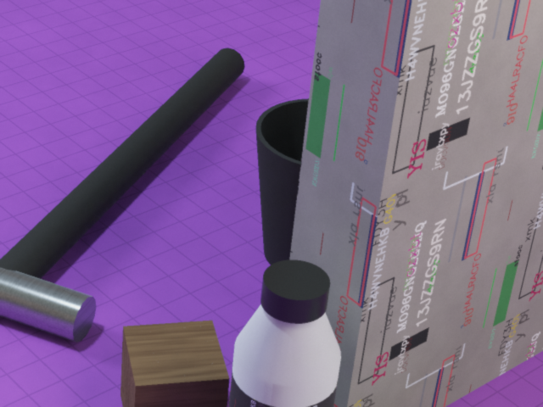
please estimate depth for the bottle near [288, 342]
~23.4 inches.
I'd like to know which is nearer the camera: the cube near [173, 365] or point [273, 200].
The cube near [173, 365].
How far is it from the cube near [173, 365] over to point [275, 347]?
~3.6 inches.
